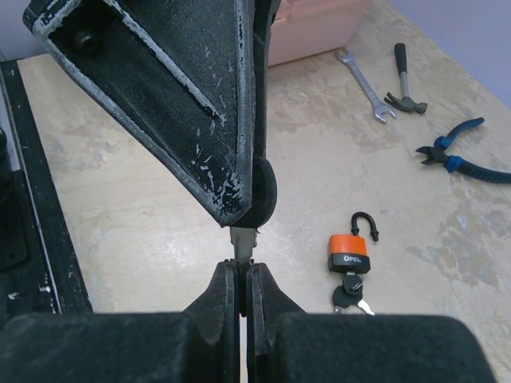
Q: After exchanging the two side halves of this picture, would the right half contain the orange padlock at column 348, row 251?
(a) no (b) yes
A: (a)
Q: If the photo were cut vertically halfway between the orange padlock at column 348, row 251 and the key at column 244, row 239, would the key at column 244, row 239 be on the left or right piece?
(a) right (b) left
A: (b)
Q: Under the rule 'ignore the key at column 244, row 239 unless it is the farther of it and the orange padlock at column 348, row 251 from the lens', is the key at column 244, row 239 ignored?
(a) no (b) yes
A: (b)
